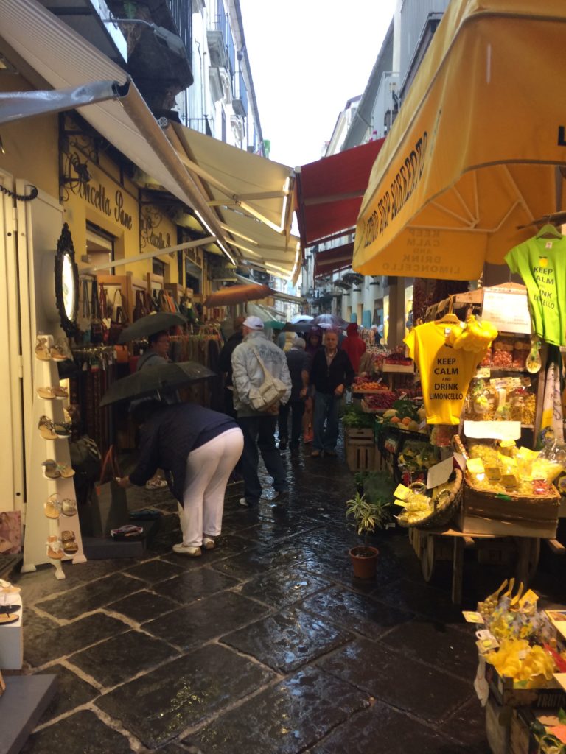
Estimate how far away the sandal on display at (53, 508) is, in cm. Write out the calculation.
Edges: (53, 494), (53, 519)
Physical span ≈ 17.8 cm
Span in pixels = 519 - 494 = 25 px
Focal length ≈ 550 px
Depth = focal length · physical span / span in pixels = 550 · 17.8 / 25 = 391.6 cm
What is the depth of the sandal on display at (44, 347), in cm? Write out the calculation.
Edges: (44, 334), (42, 360)
Physical span ≈ 18.9 cm
Span in pixels = √((44 - 42)² + (360 - 334)²) = 26 px
Depth = focal length · physical span / span in pixels = 550 · 18.9 / 26 = 399.8 cm
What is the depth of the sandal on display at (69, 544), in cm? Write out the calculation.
Edges: (66, 530), (72, 555)
Physical span ≈ 18.7 cm
Span in pixels = √((72 - 66)² + (555 - 530)²) = 26 px
Depth = focal length · physical span / span in pixels = 550 · 18.7 / 26 = 395.6 cm
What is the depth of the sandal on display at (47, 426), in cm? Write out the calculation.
Edges: (43, 415), (50, 440)
Physical span ≈ 18.6 cm
Span in pixels = √((50 - 43)² + (440 - 415)²) = 26 px
Depth = focal length · physical span / span in pixels = 550 · 18.6 / 26 = 393.5 cm
